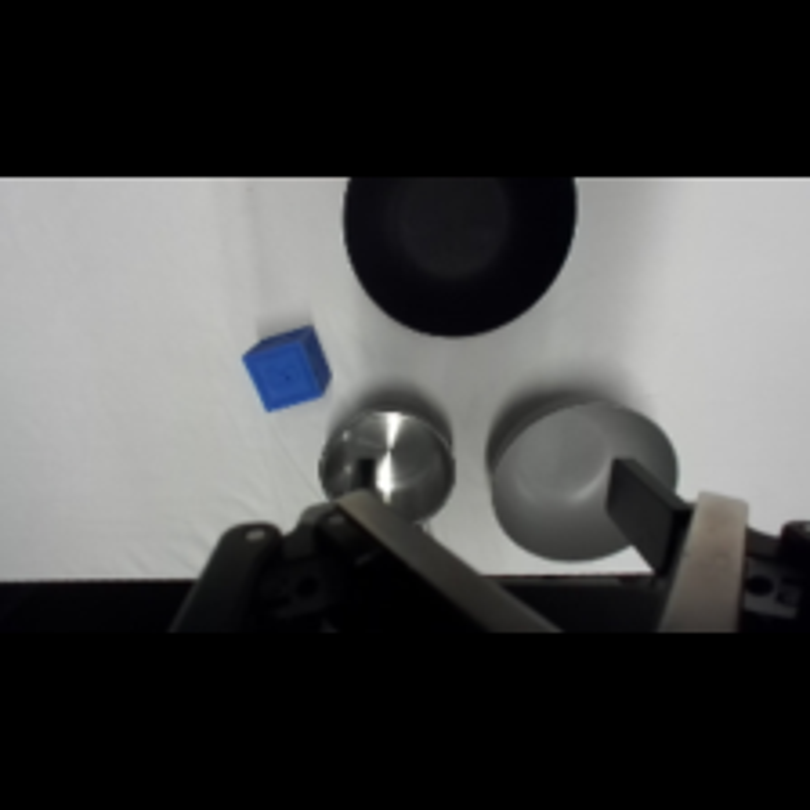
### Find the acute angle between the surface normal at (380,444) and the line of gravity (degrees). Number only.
2

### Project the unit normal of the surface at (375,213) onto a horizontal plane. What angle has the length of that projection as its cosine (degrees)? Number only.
37

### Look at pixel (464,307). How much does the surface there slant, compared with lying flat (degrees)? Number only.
56

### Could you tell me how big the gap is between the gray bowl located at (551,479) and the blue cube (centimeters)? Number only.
17.4

